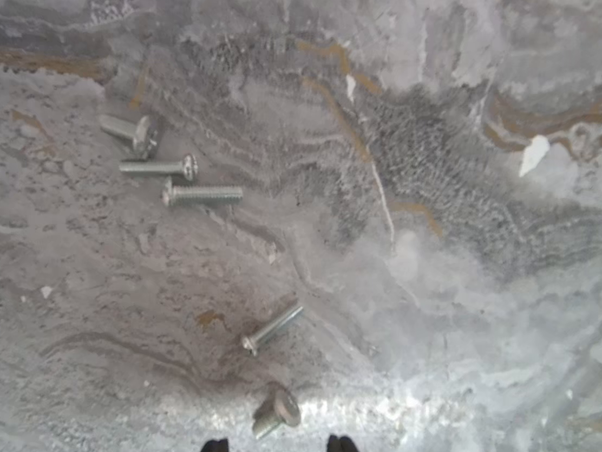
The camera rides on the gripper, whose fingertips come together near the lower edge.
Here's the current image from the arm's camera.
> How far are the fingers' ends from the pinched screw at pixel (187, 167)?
Approximately 7.6 centimetres.
